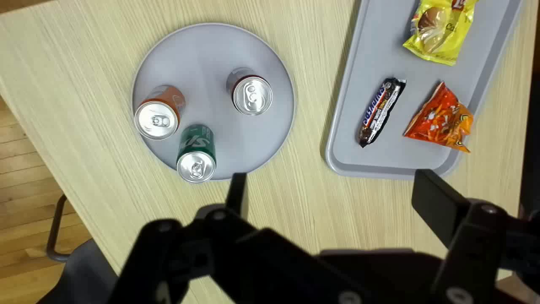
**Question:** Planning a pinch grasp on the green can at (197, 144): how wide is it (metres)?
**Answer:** Close to 0.050 metres.

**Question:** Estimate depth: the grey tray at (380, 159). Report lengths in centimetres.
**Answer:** The depth is 62.4 centimetres.

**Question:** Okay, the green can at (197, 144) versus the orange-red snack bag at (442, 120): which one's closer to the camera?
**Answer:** It's the green can.

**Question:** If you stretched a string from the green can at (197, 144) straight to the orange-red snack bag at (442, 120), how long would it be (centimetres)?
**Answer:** Just about 44.0 centimetres.

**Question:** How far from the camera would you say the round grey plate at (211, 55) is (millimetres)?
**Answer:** 486 millimetres, roughly.

